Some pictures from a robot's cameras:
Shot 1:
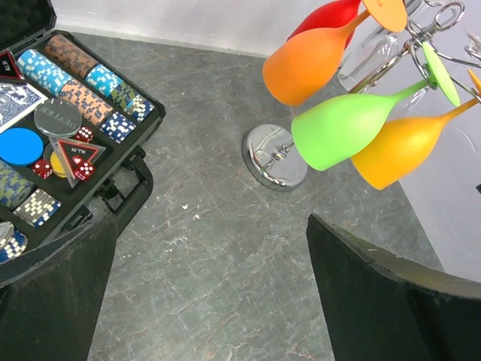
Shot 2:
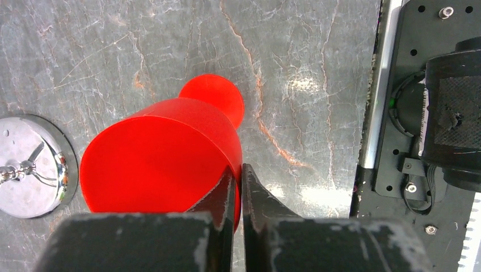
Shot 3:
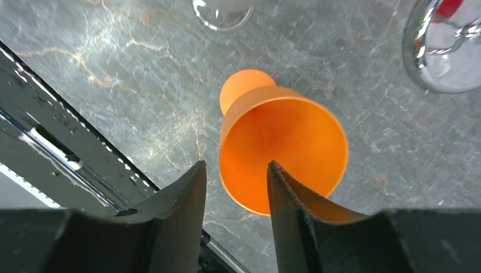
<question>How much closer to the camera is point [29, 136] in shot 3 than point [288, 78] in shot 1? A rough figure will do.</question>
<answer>0.14 m</answer>
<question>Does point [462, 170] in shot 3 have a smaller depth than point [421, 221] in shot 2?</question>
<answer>No</answer>
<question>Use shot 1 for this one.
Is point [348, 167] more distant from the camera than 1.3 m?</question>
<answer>No</answer>
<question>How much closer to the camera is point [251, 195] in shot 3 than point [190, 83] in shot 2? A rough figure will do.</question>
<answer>0.08 m</answer>
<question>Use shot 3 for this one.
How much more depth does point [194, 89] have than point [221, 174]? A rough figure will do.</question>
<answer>0.14 m</answer>
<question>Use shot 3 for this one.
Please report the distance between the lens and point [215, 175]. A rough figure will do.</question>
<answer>0.34 m</answer>
